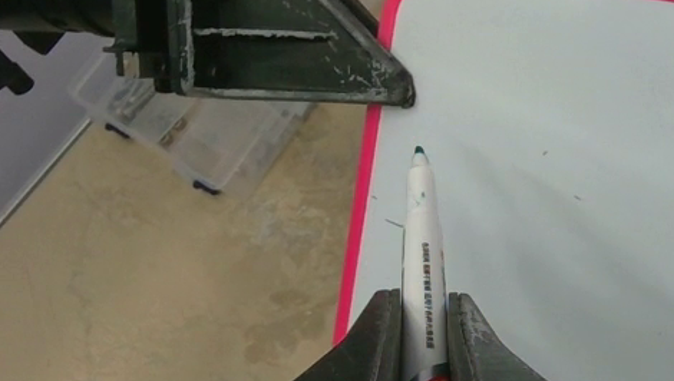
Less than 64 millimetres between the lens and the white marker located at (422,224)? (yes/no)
no
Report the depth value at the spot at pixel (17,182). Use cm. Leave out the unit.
62.7
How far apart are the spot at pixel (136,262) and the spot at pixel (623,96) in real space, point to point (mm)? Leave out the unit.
385
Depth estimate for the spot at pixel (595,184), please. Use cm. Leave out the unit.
19.4
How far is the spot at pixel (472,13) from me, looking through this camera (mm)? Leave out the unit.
213
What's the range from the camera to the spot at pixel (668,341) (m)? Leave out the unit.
0.184
